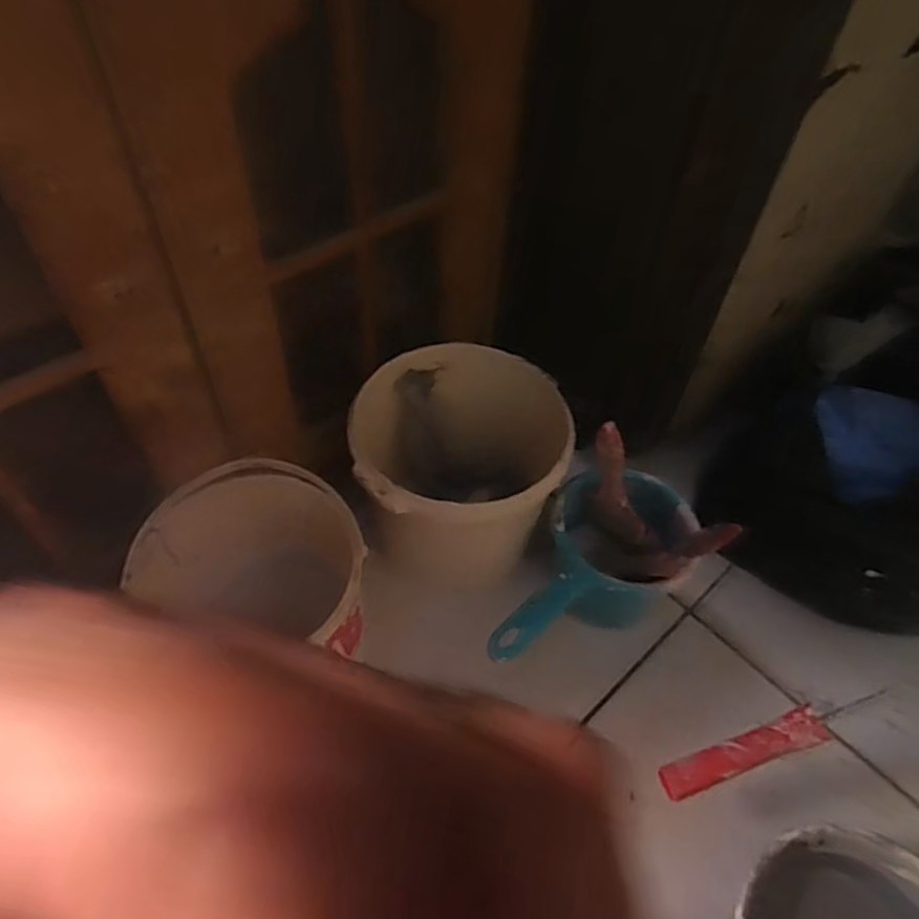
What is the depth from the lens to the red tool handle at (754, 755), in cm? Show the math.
Edge pixels: (661, 785), (822, 720)
True size across the view ≈ 14.6 cm
Size in pixels = sqrt((822 - 661)^2 + (785 - 720)^2) = 174 px
Focal length ≈ 640 px
Distance = focal length * true size / size in pixels = 640 * 14.6 / 174 = 53.7 cm
